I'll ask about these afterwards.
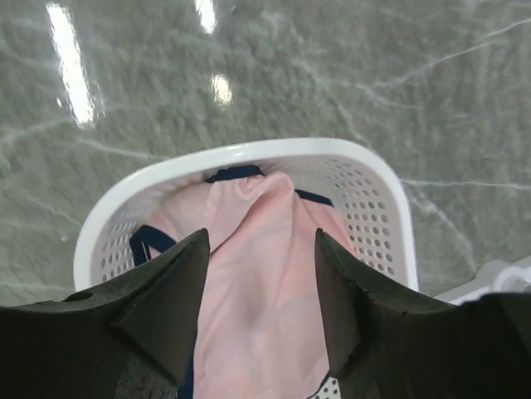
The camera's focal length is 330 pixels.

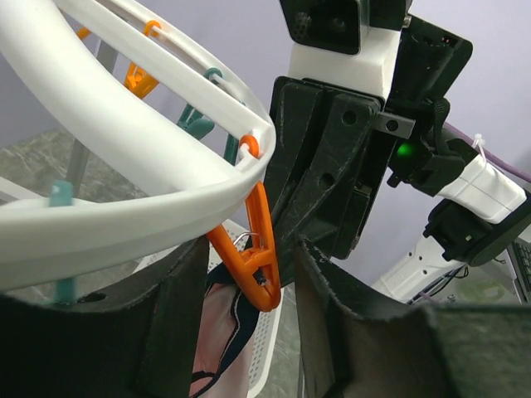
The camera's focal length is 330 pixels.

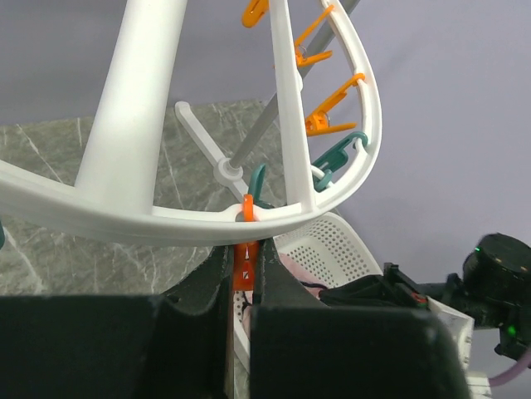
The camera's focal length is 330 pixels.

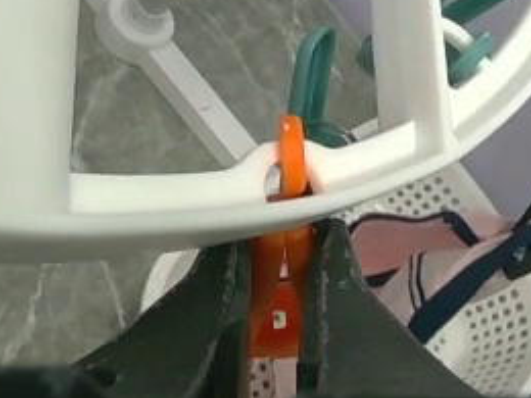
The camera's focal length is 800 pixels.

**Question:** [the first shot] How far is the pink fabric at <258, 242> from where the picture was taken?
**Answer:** The distance between the lens and the pink fabric at <258, 242> is 0.279 m.

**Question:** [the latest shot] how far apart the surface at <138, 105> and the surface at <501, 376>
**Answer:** A string stretched from the surface at <138, 105> to the surface at <501, 376> would measure 0.362 m.

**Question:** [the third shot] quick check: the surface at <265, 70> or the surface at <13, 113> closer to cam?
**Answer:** In the depth comparison of the surface at <265, 70> and the surface at <13, 113>, the closer one is the surface at <13, 113>.

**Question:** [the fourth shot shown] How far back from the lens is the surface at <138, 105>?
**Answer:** The surface at <138, 105> appears at a camera distance of 0.625 m.

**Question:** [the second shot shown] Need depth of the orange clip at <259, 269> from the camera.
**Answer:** Relative to the camera, the orange clip at <259, 269> sits at a depth of 0.153 m.

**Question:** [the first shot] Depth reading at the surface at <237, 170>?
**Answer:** From the lens, the surface at <237, 170> is about 0.231 m away.

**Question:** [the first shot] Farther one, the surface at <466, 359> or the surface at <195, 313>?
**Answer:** Out of the surface at <466, 359> and the surface at <195, 313>, the one further from the camera is the surface at <195, 313>.

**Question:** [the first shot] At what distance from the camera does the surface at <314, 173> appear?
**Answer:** The distance from the camera to the surface at <314, 173> is 0.304 m.

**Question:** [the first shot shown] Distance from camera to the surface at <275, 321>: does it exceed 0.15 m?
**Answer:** Yes

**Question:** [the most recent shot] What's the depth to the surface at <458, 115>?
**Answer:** The distance between the lens and the surface at <458, 115> is 0.150 m.

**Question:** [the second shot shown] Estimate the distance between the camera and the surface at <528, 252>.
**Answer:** The distance from the camera to the surface at <528, 252> is 0.658 m.

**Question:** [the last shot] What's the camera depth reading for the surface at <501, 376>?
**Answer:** From the lens, the surface at <501, 376> is about 0.646 m away.

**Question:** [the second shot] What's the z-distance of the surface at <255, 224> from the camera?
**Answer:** The surface at <255, 224> is at a depth of 0.150 m.

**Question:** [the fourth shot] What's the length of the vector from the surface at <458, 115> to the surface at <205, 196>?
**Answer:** The straight-line distance between the surface at <458, 115> and the surface at <205, 196> is 0.061 m.

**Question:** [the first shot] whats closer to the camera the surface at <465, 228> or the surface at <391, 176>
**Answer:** The surface at <465, 228> and the surface at <391, 176> differ in depth, and the closer of them is the surface at <391, 176>.

